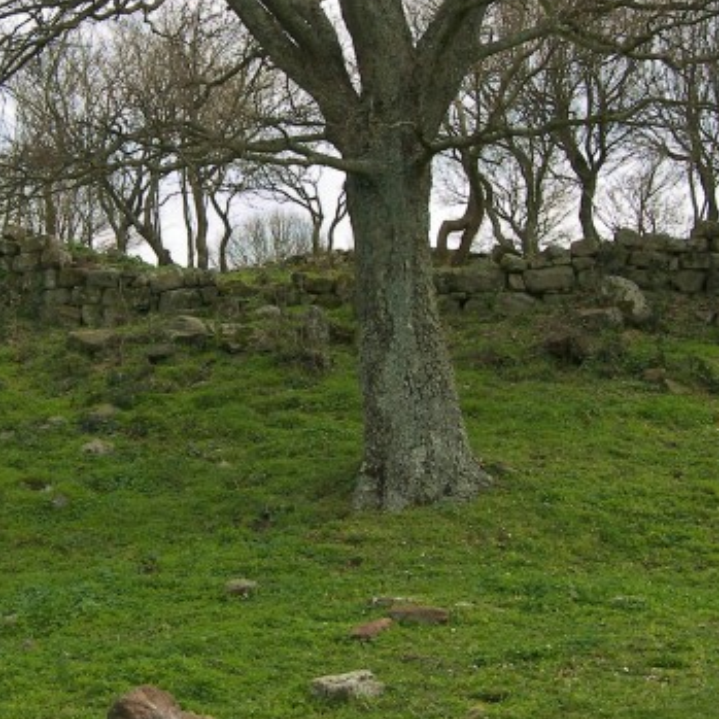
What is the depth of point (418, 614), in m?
7.90
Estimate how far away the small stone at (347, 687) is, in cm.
649.6
